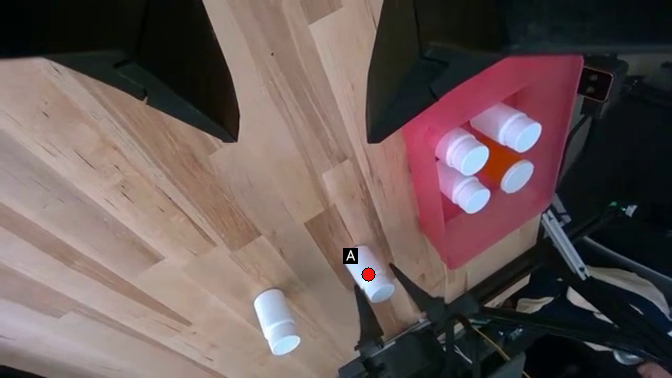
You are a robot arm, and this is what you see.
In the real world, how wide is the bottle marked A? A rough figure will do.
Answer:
4 cm
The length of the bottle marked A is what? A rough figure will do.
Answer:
8 cm
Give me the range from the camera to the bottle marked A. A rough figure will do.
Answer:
43 cm
